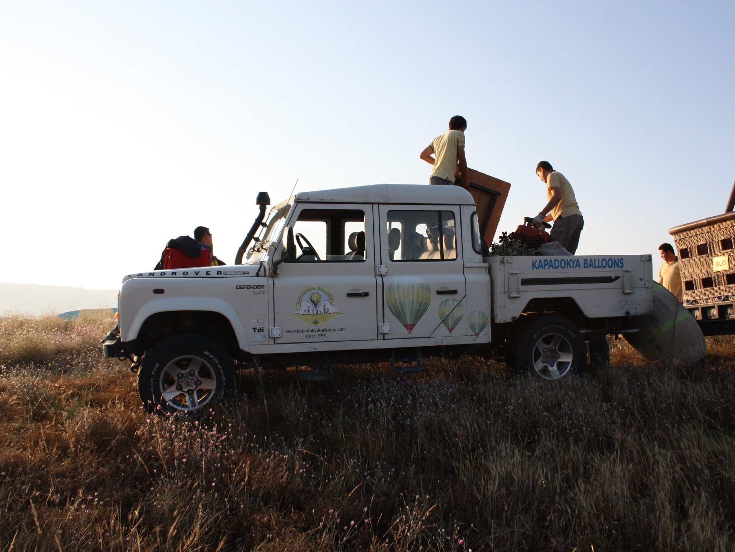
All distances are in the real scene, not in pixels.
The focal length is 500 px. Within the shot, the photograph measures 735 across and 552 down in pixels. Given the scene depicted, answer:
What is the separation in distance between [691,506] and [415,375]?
3729mm

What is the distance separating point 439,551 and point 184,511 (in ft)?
4.57

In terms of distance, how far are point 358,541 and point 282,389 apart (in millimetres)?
2716

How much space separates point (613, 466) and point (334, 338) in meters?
2.65

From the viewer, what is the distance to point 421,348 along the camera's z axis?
536 centimetres

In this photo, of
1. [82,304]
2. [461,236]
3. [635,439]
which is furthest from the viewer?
[82,304]

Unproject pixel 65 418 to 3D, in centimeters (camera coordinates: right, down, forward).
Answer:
(-258, 122, 430)

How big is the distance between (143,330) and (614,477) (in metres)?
4.16

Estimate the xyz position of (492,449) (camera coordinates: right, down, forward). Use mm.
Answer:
(907, 1256, 3647)

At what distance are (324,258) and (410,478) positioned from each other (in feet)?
8.28

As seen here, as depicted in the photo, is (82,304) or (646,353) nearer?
(646,353)

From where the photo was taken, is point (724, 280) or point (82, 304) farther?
point (82, 304)

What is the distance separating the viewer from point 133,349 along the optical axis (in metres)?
4.81

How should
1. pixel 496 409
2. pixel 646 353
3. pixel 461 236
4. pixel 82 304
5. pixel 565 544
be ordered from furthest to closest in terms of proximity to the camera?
pixel 82 304 → pixel 646 353 → pixel 461 236 → pixel 496 409 → pixel 565 544

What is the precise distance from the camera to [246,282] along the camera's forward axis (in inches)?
189

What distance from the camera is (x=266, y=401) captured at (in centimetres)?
465

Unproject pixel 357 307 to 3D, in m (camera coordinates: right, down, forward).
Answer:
(-0.10, 0.32, 4.99)

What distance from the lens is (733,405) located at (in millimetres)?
4273

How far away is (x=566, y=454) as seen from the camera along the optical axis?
349cm

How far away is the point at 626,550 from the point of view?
254 cm

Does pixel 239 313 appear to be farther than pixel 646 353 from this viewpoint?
No

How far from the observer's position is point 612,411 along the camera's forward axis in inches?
165

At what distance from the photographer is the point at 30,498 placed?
9.47ft
